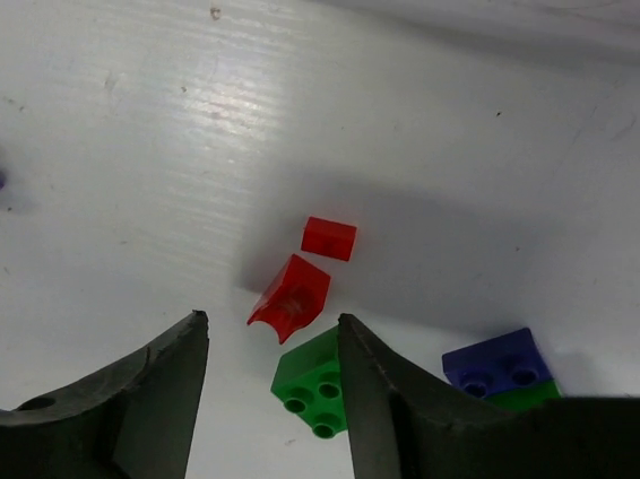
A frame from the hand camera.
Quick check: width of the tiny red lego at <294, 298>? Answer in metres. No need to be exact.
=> 0.02 m
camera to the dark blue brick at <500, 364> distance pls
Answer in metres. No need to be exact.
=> 0.15 m
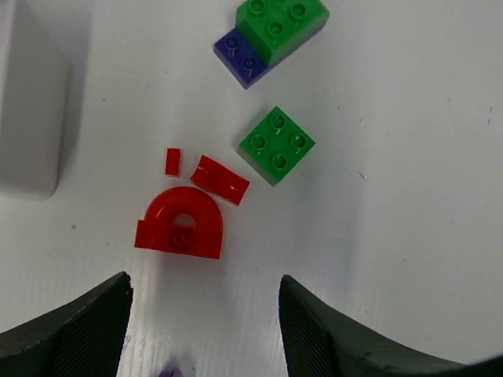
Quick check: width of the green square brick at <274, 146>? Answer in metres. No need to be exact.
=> 0.03 m
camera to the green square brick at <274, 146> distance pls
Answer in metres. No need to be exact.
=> 0.22 m
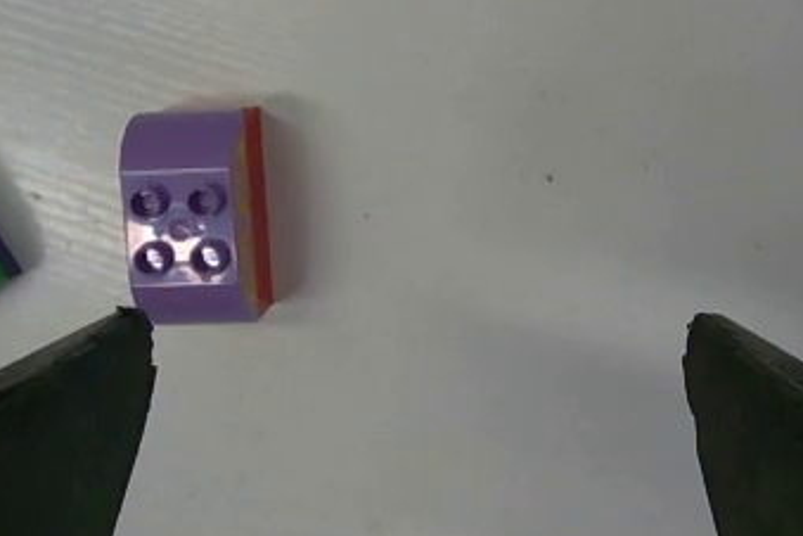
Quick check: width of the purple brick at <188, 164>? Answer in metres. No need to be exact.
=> 0.04 m
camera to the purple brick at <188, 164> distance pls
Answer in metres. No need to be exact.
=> 0.25 m
